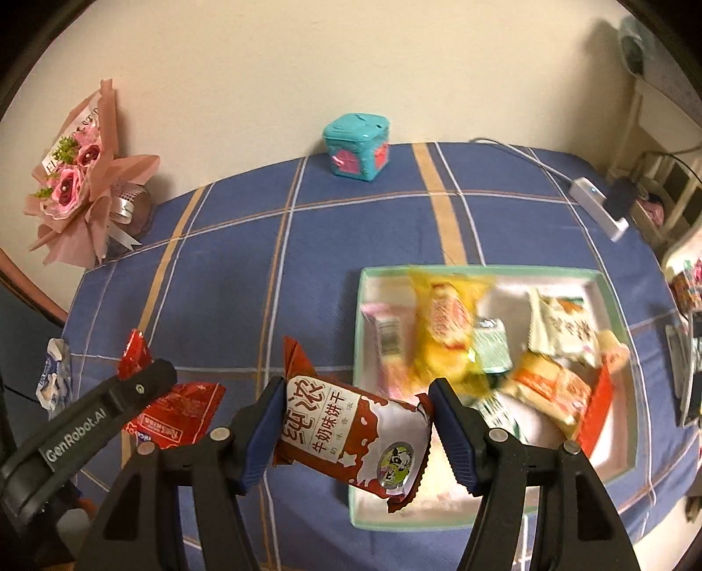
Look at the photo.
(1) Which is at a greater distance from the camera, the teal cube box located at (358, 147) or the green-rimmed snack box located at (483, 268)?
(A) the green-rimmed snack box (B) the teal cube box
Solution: (B)
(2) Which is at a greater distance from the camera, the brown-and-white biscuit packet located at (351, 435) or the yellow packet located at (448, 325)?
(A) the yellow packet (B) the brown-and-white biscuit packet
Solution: (A)
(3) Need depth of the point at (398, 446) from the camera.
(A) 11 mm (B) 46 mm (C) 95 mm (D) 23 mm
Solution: (C)
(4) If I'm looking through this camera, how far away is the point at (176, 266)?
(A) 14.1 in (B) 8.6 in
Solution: (A)
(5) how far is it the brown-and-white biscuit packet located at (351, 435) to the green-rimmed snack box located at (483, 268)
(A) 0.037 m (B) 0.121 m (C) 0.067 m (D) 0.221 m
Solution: (D)
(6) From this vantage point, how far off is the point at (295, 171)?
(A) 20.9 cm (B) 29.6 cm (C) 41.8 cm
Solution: (C)
